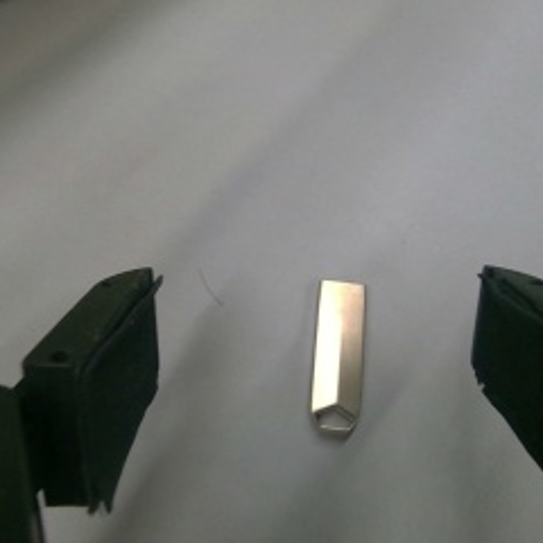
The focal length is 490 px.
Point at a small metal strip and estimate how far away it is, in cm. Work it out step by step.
Pixel: (340, 333)
Opposite edges: (334, 432), (344, 283)
Size in pixels = sqrt((344 - 334)^2 + (432 - 283)^2) = 149 px
True size: about 3.7 cm
Depth = focal length * true size / size in pixels = 490 * 3.7 / 149 = 12.2 cm
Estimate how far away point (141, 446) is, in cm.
11.3
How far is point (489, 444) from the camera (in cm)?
11.5
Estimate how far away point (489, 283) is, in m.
0.090
